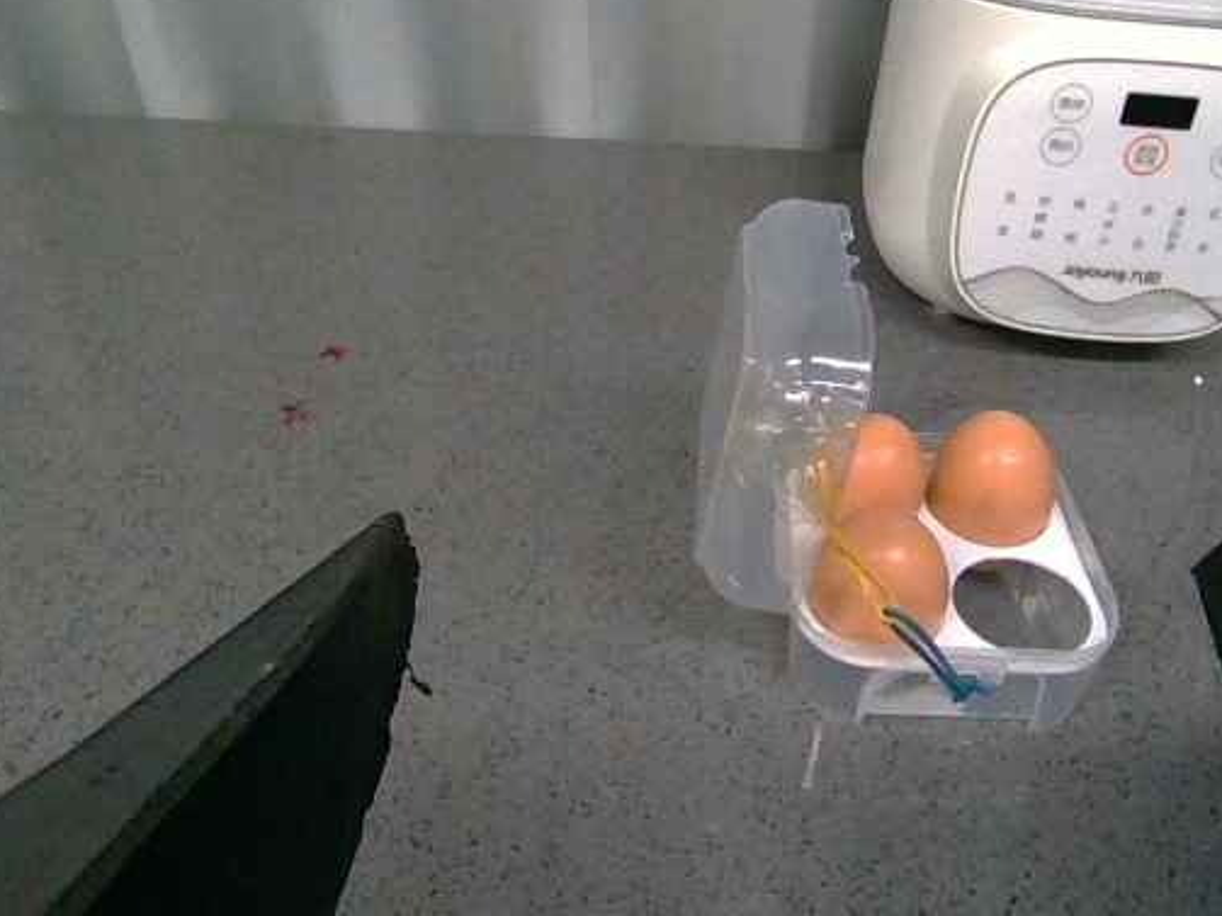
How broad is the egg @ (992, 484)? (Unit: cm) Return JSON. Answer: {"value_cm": 3.9}
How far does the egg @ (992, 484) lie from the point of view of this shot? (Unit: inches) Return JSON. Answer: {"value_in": 12.1}
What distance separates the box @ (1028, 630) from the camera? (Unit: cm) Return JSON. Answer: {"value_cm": 29.1}
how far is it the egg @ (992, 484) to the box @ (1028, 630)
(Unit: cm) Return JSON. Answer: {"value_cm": 4.5}
